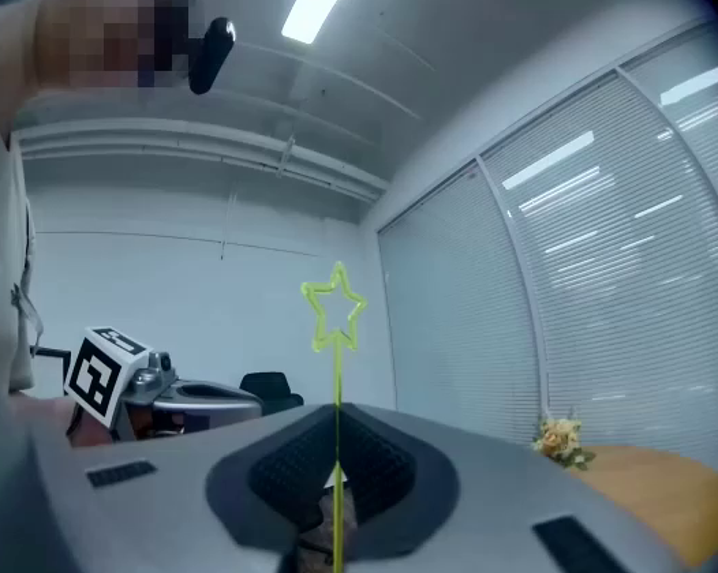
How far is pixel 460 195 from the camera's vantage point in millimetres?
1315

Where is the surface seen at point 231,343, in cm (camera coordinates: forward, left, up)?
(125.8, 90.2, -39.8)

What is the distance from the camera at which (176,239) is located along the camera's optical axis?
1.240 metres

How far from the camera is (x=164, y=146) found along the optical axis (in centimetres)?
100.7

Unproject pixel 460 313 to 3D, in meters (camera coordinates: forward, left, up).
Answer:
(1.256, -0.649, -0.162)

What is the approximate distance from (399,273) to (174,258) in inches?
71.18

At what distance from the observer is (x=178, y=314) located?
1.111 metres

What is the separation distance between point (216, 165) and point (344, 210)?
1425mm

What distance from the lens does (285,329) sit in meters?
1.507

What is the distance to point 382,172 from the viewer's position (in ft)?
6.563

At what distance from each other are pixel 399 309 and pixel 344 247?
2.751ft

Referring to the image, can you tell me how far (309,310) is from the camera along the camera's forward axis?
5.440ft

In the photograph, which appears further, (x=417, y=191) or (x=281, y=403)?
(x=417, y=191)

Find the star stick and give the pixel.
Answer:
(335, 309)

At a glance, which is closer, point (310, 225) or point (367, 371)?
point (367, 371)

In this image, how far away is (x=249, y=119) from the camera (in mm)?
1651

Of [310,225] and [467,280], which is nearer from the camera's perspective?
[467,280]

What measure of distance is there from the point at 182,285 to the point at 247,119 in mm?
1825
